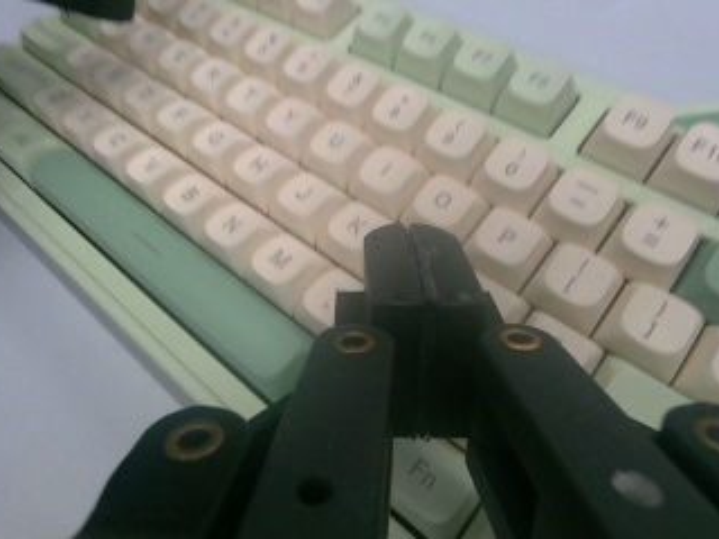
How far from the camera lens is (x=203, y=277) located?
0.129 m

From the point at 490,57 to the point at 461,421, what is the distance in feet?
0.358

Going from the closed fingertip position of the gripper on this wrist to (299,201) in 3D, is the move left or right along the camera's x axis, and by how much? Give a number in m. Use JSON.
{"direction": "left", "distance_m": 0.028}

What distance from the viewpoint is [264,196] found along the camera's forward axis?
5.48 inches

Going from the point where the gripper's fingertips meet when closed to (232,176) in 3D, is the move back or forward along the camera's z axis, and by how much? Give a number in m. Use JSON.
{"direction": "forward", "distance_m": 0.032}

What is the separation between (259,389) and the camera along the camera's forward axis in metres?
0.115

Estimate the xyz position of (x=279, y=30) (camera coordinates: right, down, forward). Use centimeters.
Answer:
(-2.7, -8.2, 16.7)

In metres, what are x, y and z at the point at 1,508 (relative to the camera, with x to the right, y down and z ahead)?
(-0.095, 0.064, 0.132)

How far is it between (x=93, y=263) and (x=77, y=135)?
0.160ft

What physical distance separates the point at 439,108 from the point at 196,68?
0.087 metres

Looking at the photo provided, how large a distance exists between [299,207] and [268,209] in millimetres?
13

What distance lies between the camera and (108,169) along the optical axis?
0.511ft

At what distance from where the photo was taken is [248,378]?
0.118 m

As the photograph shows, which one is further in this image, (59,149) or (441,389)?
(59,149)

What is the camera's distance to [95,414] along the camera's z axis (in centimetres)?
14.2

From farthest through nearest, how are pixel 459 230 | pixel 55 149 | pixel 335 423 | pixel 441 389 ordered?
pixel 55 149 > pixel 459 230 > pixel 441 389 > pixel 335 423

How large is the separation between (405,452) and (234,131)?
0.107 m

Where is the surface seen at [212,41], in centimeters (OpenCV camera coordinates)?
(-5.2, -8.1, 17.3)

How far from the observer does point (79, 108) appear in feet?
0.549

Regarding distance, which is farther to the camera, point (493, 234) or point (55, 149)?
point (55, 149)

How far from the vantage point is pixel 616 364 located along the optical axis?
101mm

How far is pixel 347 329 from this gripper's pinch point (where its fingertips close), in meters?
0.038

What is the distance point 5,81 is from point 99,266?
9.7 centimetres

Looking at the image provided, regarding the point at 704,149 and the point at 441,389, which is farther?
the point at 704,149

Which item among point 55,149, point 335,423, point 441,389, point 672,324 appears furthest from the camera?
point 55,149

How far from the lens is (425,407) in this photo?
78 millimetres

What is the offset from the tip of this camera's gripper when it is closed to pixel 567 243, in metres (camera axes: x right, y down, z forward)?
(0.039, -0.013, 0.005)
